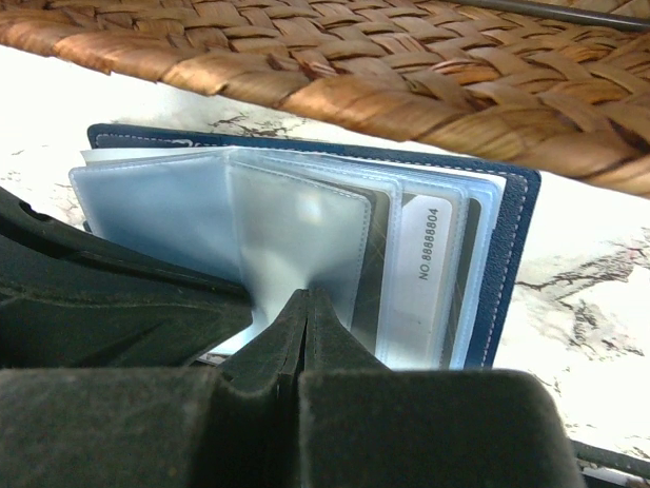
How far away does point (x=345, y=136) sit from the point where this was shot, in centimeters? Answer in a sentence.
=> The estimated depth of point (x=345, y=136) from the camera is 13.0 centimetres.
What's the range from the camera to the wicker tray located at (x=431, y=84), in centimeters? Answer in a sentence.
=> The wicker tray located at (x=431, y=84) is at a depth of 5.7 centimetres.
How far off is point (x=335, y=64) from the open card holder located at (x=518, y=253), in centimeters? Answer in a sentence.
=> As the crow flies, the open card holder located at (x=518, y=253) to point (x=335, y=64) is 9.1 centimetres.
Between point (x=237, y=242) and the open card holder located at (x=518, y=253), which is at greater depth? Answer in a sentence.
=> Between the open card holder located at (x=518, y=253) and point (x=237, y=242), the one that lies farther from the camera is point (x=237, y=242).
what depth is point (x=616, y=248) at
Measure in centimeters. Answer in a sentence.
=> Point (x=616, y=248) lies at roughly 11.8 centimetres from the camera.
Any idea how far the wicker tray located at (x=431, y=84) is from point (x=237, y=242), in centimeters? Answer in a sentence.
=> A straight line from the wicker tray located at (x=431, y=84) to point (x=237, y=242) would be 11.3 centimetres long.
